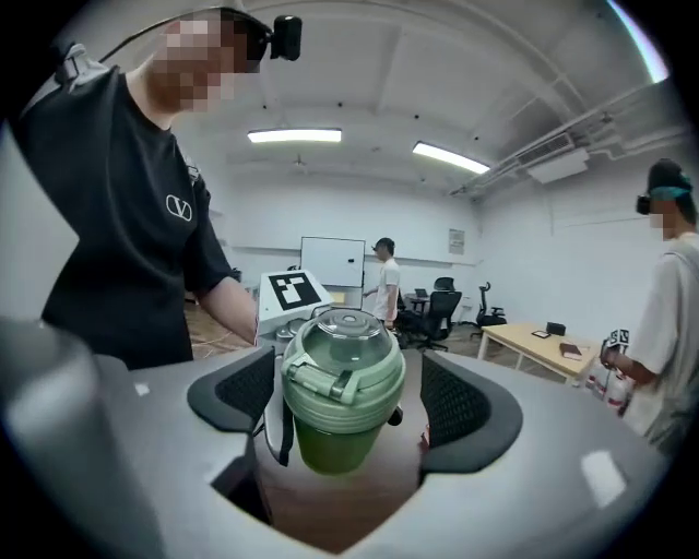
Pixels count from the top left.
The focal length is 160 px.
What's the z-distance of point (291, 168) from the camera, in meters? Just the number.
3.008
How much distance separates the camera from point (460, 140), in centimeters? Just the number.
193.1
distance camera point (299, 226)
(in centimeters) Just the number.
320.2
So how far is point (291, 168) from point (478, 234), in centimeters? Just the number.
456.9
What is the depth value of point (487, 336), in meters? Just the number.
1.299
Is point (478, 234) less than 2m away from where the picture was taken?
No.
